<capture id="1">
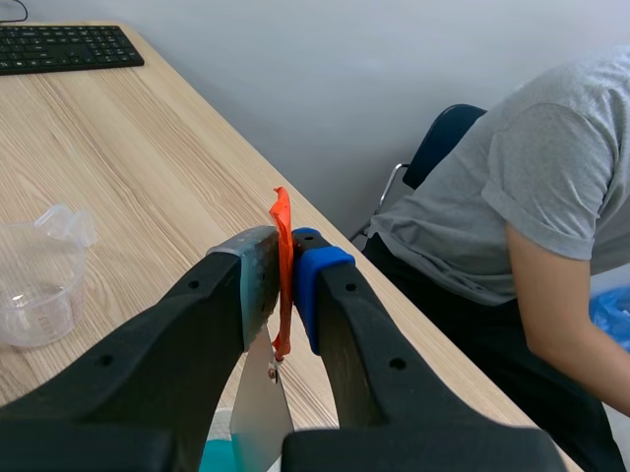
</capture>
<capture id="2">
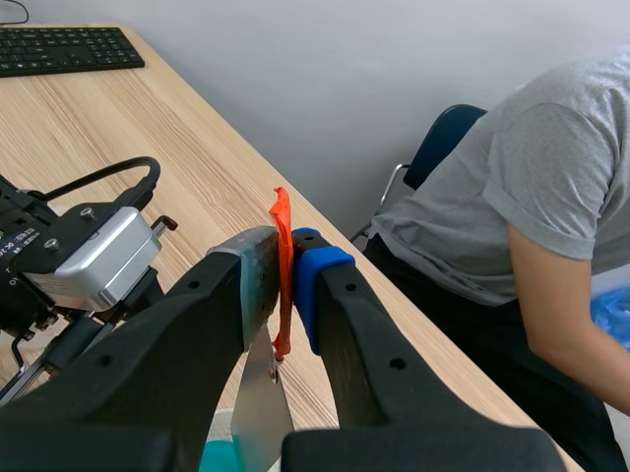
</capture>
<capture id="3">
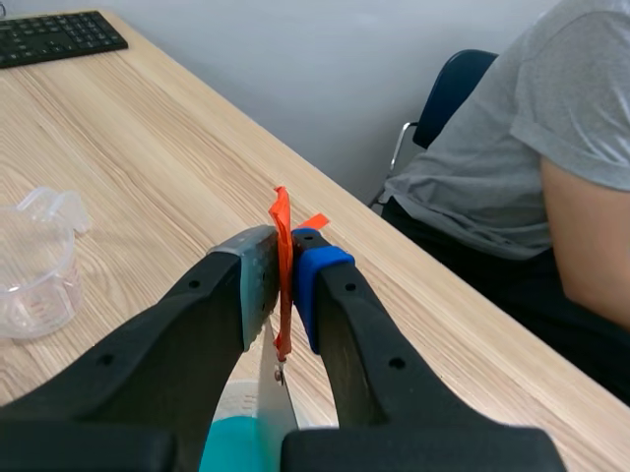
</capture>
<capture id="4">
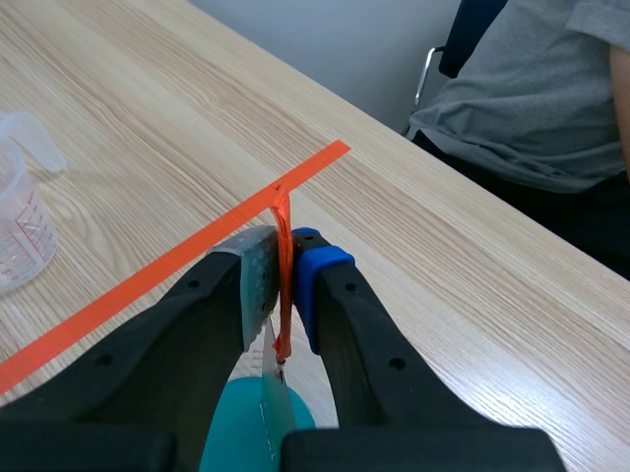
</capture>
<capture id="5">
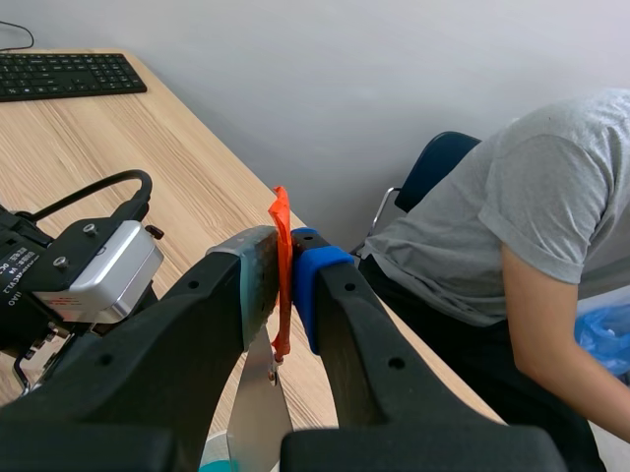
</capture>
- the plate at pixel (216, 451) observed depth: 13 inches
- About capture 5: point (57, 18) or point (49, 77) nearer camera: point (49, 77)
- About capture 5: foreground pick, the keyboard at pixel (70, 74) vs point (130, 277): point (130, 277)
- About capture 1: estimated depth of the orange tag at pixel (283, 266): 5 inches
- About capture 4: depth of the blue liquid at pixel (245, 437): 9 inches
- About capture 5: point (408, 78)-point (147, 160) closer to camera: point (147, 160)
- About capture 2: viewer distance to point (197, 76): 34 inches
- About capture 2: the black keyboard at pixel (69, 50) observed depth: 25 inches
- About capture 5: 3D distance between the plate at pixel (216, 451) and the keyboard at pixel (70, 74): 26 inches
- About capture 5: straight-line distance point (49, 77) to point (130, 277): 25 inches
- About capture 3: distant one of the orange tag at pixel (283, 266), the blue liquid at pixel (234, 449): the blue liquid
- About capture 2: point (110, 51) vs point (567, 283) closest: point (567, 283)
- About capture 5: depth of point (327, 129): 37 inches
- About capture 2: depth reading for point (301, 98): 35 inches
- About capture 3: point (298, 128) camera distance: 38 inches
